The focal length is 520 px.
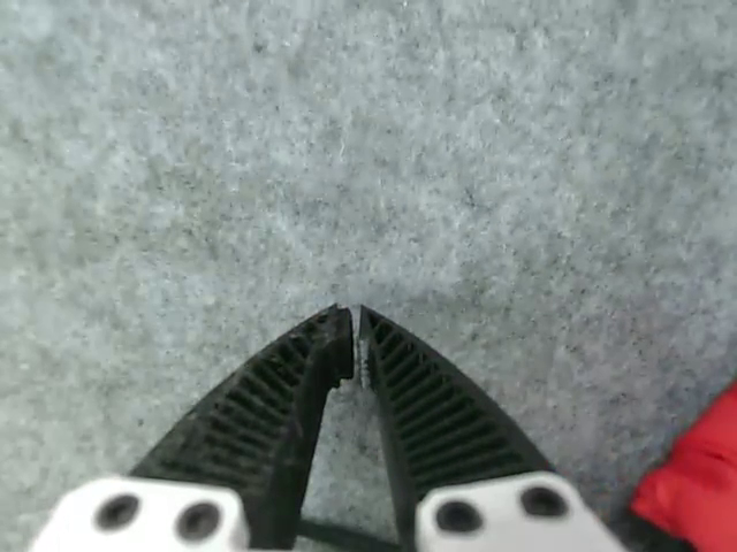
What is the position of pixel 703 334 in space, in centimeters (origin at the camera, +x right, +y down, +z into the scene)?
(9.4, 1.8, 14.5)

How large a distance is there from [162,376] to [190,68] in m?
0.077

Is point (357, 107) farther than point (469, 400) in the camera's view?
Yes

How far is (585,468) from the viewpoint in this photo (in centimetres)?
14.3

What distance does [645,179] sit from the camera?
14.2cm

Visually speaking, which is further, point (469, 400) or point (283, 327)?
point (283, 327)

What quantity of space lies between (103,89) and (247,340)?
2.80 inches

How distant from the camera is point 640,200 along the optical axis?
142 mm

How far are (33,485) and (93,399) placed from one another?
1.03 inches

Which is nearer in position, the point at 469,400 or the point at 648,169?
the point at 469,400

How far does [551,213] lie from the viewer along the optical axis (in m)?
0.140

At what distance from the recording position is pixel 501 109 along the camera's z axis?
0.451ft

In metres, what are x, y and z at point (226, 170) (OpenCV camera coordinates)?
(-0.034, -0.025, 0.131)

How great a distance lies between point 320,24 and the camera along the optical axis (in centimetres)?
13.2

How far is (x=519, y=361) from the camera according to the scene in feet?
0.460

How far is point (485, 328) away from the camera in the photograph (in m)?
0.139

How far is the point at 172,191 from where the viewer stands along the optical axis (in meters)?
0.130

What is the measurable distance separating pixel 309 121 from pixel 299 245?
0.104 ft

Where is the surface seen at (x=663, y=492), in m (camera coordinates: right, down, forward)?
(0.068, 0.051, 0.118)

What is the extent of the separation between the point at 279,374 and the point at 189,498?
1.35 inches

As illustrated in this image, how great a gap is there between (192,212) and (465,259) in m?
0.071
